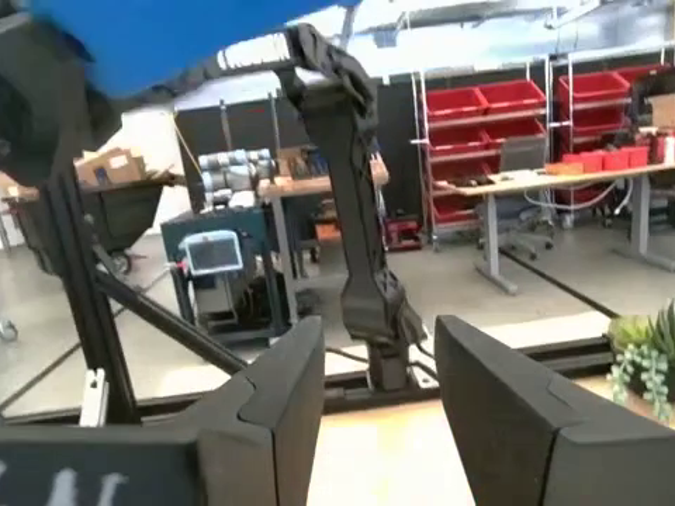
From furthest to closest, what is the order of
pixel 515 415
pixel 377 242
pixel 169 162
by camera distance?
pixel 169 162
pixel 377 242
pixel 515 415

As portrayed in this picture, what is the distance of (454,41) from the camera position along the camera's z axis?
14.624 ft

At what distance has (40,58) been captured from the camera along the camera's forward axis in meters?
0.118

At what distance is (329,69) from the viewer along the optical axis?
0.447 m

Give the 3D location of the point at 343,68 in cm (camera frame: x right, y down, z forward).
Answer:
(0.6, -18.3, 45.2)

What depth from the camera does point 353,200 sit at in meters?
0.514

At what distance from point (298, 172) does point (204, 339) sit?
2.461m

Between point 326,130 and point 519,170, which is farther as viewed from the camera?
point 519,170

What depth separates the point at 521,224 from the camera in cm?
387.0

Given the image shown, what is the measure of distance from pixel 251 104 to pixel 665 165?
10.421ft

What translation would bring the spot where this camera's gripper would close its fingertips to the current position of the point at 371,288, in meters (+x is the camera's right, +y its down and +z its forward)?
(0.031, 0.023, 0.433)

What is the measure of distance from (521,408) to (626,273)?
3.507 metres

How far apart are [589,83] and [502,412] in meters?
4.452

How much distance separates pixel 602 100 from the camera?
367.6 centimetres

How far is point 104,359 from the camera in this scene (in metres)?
0.548

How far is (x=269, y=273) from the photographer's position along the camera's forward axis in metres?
2.606

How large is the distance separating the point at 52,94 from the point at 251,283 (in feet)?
9.285

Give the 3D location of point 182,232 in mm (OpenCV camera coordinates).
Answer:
(-858, -112, 2500)

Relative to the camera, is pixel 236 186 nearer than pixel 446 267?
Yes

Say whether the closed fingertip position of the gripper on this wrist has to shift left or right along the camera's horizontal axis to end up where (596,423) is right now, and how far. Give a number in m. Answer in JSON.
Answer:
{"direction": "right", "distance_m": 0.024}

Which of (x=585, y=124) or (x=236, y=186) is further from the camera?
(x=585, y=124)

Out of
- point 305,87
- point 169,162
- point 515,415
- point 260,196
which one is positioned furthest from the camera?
point 169,162

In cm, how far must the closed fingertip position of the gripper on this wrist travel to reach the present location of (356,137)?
40.5

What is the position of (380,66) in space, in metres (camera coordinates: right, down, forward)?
(0.431, -1.882, 4.603)

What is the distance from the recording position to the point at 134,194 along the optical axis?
4252mm

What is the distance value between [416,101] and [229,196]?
6.885 ft

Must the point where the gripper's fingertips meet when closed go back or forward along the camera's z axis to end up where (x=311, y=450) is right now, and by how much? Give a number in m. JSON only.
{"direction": "back", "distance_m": 0.024}
